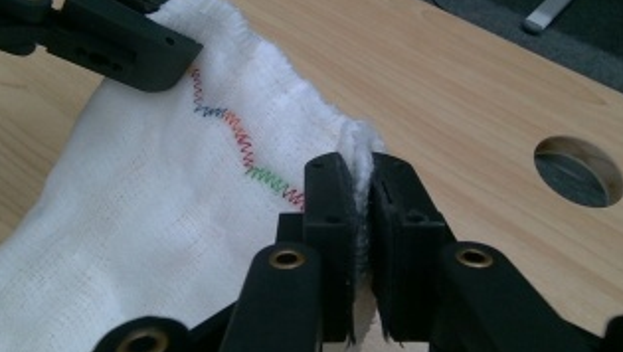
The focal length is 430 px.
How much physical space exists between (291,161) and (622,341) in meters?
0.071

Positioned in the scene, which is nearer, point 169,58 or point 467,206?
point 169,58

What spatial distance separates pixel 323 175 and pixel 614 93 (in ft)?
0.906

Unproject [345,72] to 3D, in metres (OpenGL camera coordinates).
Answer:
(0.022, 0.066, -0.272)

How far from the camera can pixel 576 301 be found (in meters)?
0.194

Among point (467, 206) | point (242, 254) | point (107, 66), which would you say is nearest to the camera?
point (242, 254)

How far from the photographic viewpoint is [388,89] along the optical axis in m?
0.266

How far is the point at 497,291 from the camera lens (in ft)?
0.200

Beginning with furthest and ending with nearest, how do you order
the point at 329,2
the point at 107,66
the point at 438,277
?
the point at 329,2
the point at 107,66
the point at 438,277

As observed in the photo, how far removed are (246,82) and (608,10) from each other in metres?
1.904

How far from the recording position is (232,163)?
4.51 inches

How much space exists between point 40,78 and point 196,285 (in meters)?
0.209

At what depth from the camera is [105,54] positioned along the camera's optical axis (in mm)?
124

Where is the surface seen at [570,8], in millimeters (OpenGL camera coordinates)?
(954, 616, -1532)

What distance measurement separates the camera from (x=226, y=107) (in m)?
0.121

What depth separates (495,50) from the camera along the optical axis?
29.4 centimetres

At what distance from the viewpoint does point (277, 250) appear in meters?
0.071

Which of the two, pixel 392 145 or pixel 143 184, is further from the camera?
pixel 392 145

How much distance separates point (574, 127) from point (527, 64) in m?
0.058

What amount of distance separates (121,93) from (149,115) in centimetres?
1.2

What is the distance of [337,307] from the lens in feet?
0.252

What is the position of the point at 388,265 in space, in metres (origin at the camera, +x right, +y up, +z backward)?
(0.014, -0.016, -0.078)

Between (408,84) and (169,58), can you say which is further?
(408,84)
